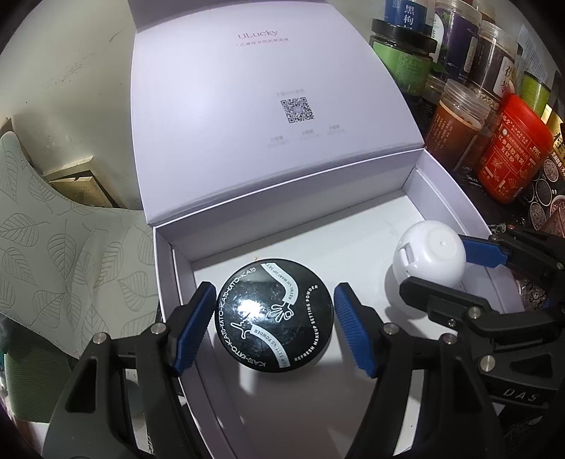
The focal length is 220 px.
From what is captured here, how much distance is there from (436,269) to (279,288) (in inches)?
3.57

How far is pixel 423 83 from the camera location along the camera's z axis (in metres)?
0.153

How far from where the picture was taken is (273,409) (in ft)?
0.347

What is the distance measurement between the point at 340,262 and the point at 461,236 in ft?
0.321

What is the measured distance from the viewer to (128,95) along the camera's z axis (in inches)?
11.81

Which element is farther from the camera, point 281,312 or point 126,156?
point 126,156

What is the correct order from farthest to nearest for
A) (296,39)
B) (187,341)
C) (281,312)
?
(296,39)
(281,312)
(187,341)

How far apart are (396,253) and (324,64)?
15.2 centimetres

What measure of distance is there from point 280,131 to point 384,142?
0.267ft

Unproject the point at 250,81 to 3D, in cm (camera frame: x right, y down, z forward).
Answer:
(-1.8, -10.1, 12.7)

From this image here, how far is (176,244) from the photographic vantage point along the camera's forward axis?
137 mm

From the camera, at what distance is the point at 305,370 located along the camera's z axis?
0.120m

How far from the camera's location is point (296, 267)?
0.126 m

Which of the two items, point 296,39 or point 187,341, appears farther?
point 296,39

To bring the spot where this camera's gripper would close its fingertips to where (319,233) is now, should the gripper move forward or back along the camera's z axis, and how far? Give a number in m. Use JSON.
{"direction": "forward", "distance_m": 0.044}

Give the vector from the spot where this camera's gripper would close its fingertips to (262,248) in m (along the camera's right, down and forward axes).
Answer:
(-0.011, -0.018, 0.038)

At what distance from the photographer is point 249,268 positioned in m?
0.127

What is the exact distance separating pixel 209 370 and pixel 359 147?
0.581 feet

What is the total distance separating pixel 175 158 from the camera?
11.9cm

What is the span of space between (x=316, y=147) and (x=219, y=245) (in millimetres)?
97

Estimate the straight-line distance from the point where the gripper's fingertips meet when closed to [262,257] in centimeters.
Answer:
3.8

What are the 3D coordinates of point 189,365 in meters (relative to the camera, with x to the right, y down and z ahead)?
(-0.035, 0.056, 0.069)

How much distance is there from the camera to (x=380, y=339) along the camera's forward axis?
7.0cm

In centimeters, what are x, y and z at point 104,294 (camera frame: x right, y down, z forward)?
(-44.6, 17.8, 41.3)

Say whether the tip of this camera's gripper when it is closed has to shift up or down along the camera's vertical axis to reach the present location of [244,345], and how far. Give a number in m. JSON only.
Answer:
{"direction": "down", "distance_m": 0.029}

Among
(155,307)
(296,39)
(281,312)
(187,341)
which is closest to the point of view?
(187,341)
